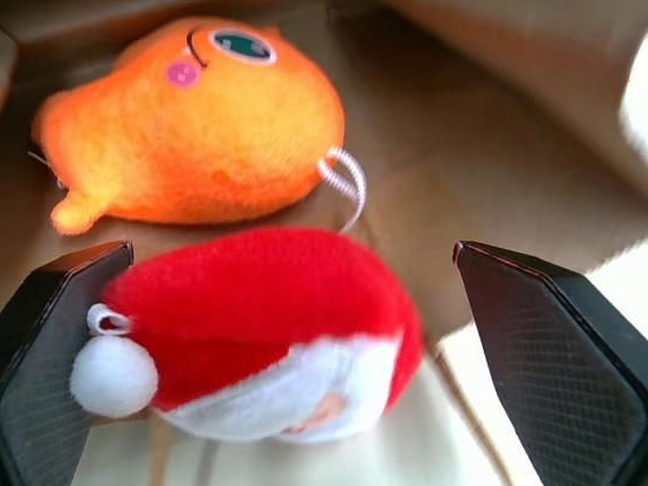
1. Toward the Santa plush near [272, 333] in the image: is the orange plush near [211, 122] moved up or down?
Down.
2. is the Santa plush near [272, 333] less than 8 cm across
Yes.
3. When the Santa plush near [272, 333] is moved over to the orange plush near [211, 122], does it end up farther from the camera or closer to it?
Farther.
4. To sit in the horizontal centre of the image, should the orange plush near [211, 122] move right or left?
Right.
